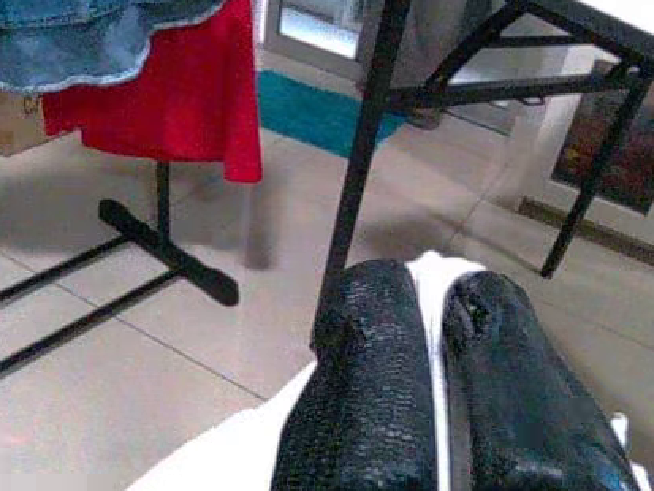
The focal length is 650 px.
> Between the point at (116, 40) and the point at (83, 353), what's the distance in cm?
46.9 cm.
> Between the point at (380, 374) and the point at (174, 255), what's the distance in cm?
112.1 cm.
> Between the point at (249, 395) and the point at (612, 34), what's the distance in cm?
71.1 cm.
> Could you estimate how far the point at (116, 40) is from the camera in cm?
80.4 cm.
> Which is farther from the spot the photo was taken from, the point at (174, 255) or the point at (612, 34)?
The point at (174, 255).
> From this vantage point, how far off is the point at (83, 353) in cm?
99.5 cm.
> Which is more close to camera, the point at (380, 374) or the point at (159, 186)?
The point at (380, 374).
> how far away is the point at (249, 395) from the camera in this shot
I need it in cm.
97.0 cm.
